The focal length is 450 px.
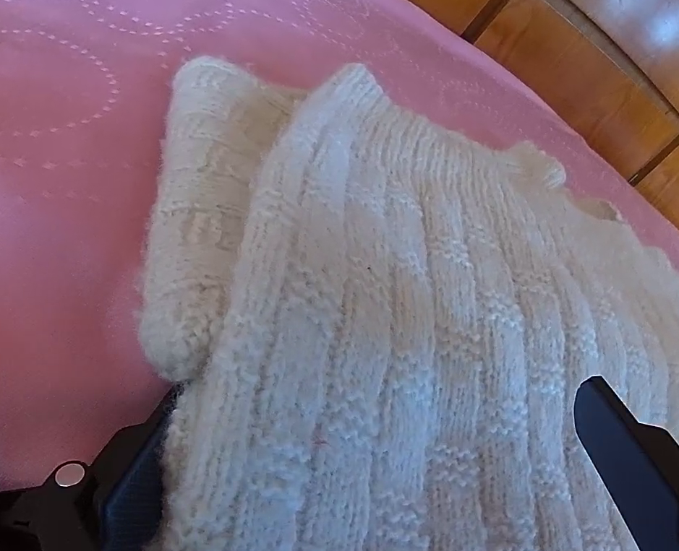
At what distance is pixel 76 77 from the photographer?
153mm

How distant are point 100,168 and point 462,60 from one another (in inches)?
16.26

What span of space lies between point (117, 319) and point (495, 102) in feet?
1.30

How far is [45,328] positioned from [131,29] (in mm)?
176

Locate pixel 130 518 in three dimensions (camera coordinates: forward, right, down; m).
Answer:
(0.071, -0.042, 0.047)

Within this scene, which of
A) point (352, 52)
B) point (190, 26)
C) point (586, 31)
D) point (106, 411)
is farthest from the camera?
point (586, 31)

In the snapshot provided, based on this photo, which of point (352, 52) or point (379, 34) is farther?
point (379, 34)

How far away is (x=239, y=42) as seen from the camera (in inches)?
9.08

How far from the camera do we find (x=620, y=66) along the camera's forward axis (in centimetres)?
48.4

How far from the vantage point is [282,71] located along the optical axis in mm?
234

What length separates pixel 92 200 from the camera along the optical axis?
12.6 cm

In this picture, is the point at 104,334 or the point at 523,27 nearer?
the point at 104,334

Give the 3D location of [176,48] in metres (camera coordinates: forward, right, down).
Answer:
(0.201, -0.089, -0.116)

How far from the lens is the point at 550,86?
20.80 inches

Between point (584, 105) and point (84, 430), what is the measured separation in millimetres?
675

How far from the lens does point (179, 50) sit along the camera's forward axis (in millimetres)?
202

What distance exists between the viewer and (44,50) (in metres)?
0.15

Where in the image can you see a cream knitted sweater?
(395,282)
